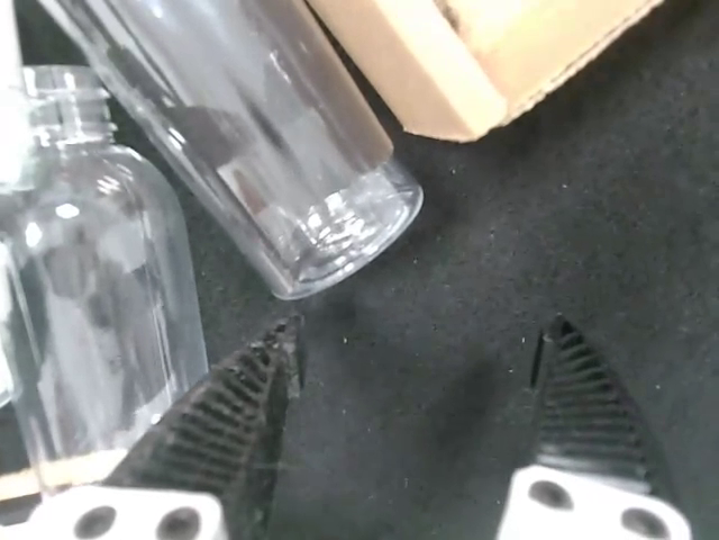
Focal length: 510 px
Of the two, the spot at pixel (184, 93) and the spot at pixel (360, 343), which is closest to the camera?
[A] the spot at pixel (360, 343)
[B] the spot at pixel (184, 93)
B

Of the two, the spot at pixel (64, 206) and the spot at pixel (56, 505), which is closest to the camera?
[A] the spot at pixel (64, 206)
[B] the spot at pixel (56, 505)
B

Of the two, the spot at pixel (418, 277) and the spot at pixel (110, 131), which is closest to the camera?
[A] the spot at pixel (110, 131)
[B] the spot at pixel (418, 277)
A

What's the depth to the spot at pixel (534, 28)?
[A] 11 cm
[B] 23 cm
A

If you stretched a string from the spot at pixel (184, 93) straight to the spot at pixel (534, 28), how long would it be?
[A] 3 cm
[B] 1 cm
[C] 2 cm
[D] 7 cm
D

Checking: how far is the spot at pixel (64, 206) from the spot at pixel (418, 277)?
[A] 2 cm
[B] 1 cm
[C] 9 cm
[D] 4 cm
C

